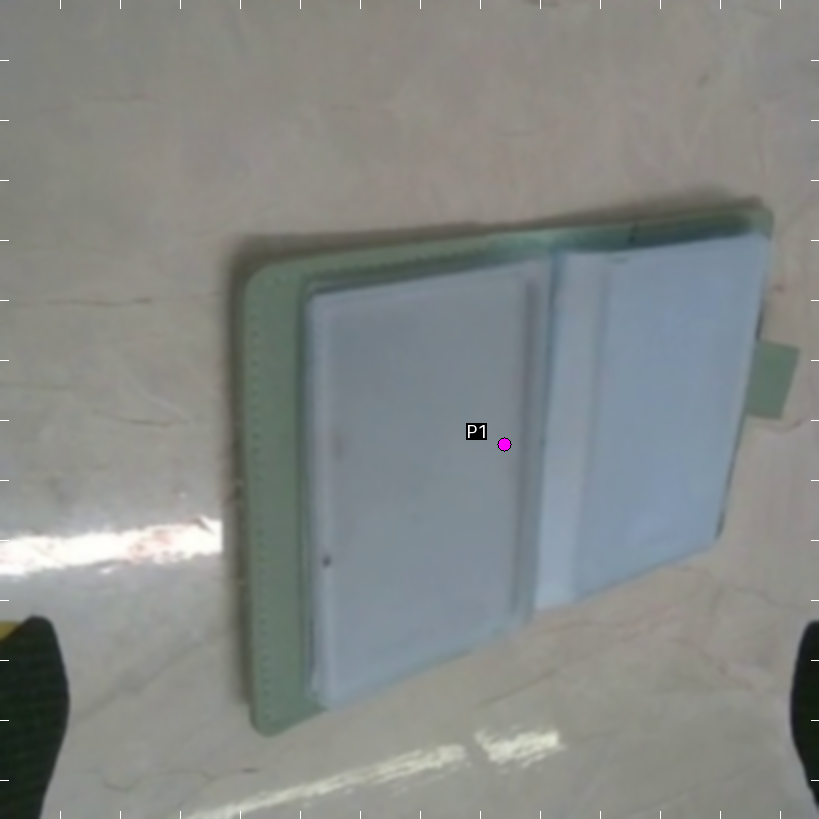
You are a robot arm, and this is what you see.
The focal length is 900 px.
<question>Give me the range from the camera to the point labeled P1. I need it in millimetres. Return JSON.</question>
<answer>{"estimate_mm": 204}</answer>
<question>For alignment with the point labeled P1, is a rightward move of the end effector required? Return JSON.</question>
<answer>{"estimate": true}</answer>
